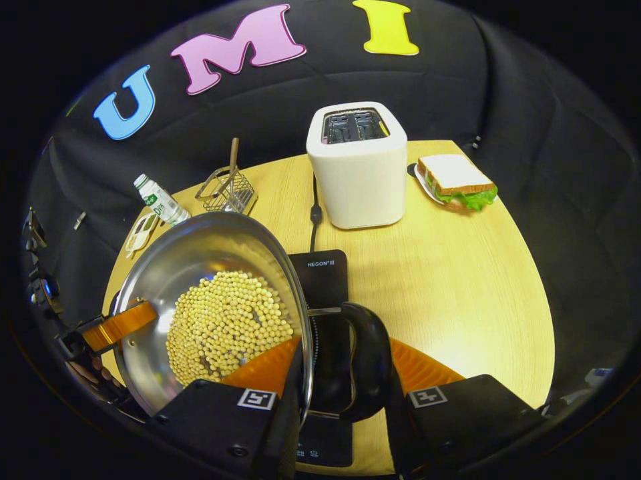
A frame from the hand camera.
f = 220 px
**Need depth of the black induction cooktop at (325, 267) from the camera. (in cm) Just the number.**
26.3

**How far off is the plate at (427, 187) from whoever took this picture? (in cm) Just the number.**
34.5

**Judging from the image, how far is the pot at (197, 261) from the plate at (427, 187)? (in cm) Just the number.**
38.8

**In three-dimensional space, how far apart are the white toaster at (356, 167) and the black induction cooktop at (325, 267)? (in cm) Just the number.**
14.3

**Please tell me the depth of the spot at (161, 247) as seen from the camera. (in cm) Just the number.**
21.1

